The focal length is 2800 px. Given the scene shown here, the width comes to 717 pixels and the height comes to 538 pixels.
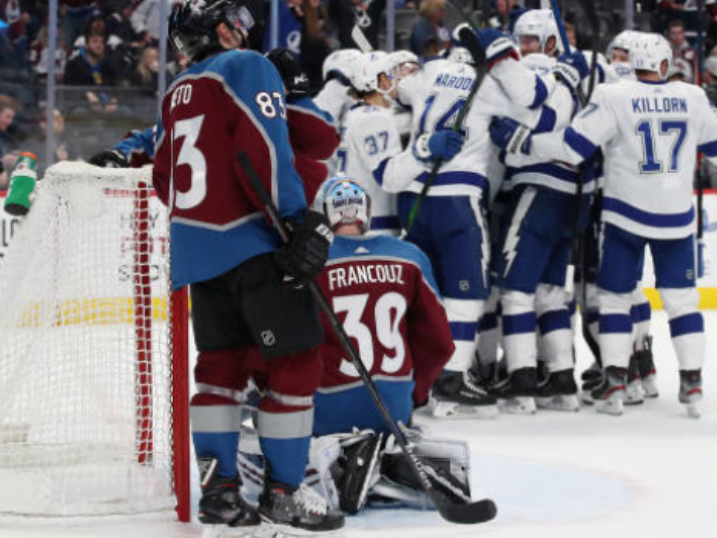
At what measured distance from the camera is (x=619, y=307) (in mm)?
10374

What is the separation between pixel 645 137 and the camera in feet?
33.5

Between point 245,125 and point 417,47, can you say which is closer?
point 245,125

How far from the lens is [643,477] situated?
8069 millimetres

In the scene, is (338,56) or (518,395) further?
(338,56)

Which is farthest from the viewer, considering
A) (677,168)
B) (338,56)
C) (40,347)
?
(338,56)

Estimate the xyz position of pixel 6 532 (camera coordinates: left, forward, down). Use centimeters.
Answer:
(83, 658, 62)

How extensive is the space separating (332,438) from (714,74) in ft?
37.3

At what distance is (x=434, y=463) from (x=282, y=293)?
113 cm

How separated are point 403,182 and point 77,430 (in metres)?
3.38

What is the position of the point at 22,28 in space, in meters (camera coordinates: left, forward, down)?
(2.00, 16.61, -1.43)

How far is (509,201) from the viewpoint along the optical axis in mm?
11148

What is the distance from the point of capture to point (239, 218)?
237 inches

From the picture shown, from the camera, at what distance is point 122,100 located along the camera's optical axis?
17127mm

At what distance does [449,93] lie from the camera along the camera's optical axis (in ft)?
34.6

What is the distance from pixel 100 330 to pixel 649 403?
406 centimetres

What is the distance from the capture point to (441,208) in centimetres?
1051

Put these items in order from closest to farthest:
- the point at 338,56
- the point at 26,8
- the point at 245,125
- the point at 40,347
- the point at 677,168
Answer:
the point at 245,125 → the point at 40,347 → the point at 677,168 → the point at 338,56 → the point at 26,8

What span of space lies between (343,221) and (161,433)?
0.77m

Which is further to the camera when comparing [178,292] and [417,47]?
[417,47]

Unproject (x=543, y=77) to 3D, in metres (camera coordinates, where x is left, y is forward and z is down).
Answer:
(-0.70, 10.56, -0.72)

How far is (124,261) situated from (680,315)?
3.44 metres

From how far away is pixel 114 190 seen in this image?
731 cm
